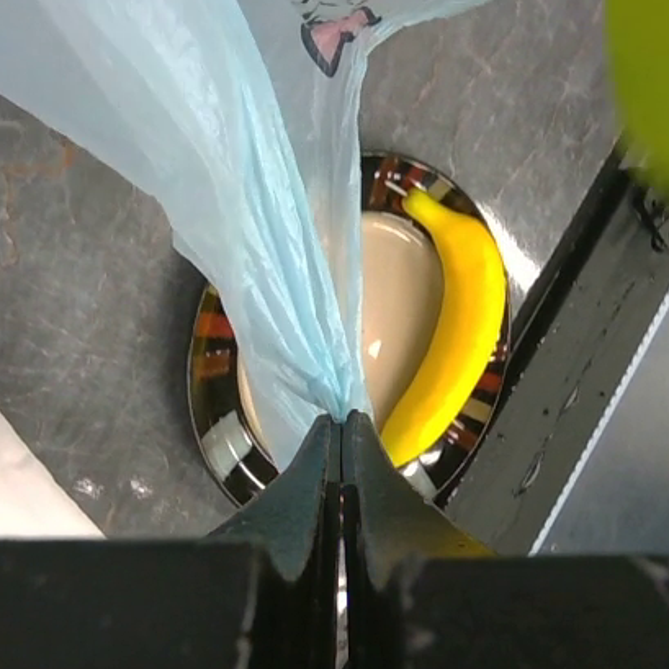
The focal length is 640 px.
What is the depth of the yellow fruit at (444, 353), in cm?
37.8
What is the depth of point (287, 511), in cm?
8.9
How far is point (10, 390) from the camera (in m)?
0.283
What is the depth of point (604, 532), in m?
0.590
